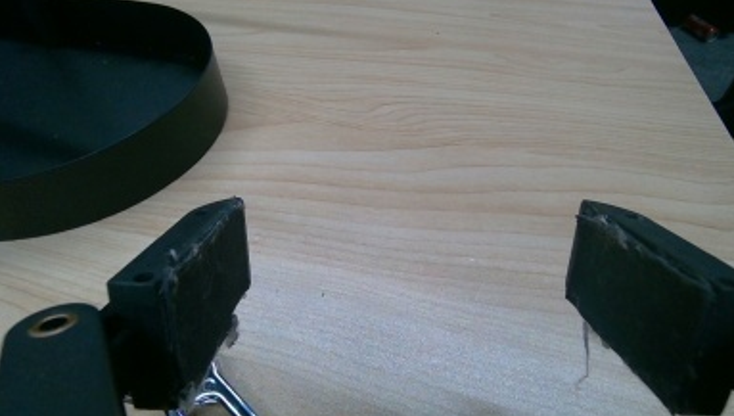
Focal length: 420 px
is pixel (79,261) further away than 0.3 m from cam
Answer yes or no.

no

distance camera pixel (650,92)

0.235 m

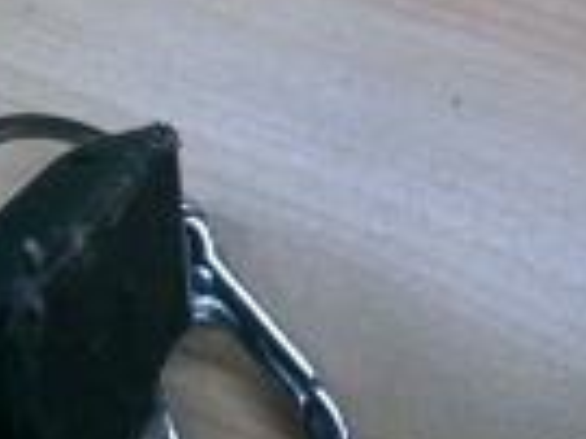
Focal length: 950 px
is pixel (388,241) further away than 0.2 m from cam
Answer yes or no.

no

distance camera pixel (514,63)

0.138 m

